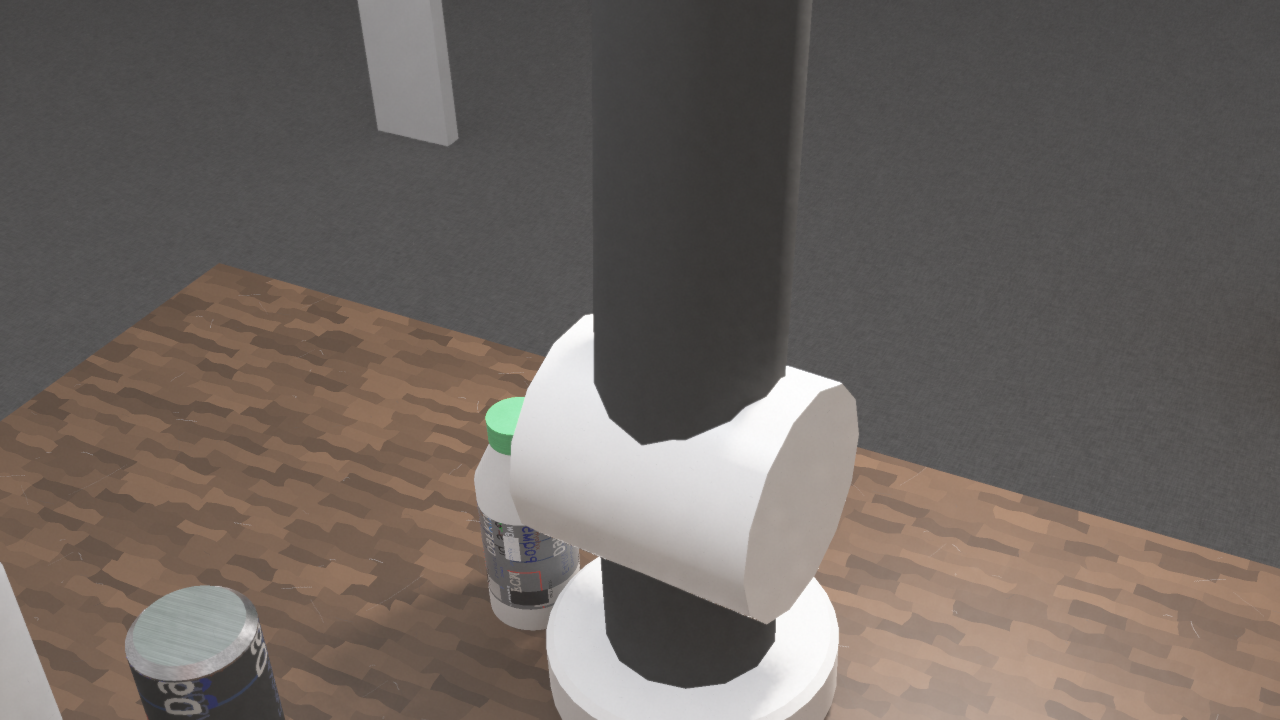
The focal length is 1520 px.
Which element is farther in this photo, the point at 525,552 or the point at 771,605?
the point at 525,552

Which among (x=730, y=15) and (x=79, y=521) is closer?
(x=730, y=15)

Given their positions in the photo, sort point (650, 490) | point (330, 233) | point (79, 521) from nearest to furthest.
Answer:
point (650, 490)
point (79, 521)
point (330, 233)

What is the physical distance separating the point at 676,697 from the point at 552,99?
254.7 cm

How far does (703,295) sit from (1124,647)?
325 millimetres

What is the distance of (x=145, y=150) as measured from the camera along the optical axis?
3035 mm

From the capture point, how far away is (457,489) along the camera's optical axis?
0.89 meters

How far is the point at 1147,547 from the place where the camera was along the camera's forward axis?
2.696ft

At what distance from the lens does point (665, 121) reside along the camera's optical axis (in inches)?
21.97

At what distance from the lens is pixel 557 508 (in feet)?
2.17

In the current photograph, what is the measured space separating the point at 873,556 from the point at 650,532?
0.23 meters

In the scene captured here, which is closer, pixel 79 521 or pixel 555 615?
pixel 555 615

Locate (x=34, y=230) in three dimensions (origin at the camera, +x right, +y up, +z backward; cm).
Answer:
(-111.0, 23.7, -279.2)

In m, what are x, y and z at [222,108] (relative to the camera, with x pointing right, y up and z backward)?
(-0.870, 0.524, -3.176)

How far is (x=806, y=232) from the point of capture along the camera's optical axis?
105.28 inches

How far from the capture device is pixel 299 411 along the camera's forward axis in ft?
3.12

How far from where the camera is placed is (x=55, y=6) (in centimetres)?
367.1

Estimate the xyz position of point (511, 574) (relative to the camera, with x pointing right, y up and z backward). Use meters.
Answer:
(-0.065, -0.108, -0.769)

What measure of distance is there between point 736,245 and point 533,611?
0.28 m

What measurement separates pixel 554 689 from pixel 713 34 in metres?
0.34

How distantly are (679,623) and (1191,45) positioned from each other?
2.90 m

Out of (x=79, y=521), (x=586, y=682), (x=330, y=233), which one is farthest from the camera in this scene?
(x=330, y=233)

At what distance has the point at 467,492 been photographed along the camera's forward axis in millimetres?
882
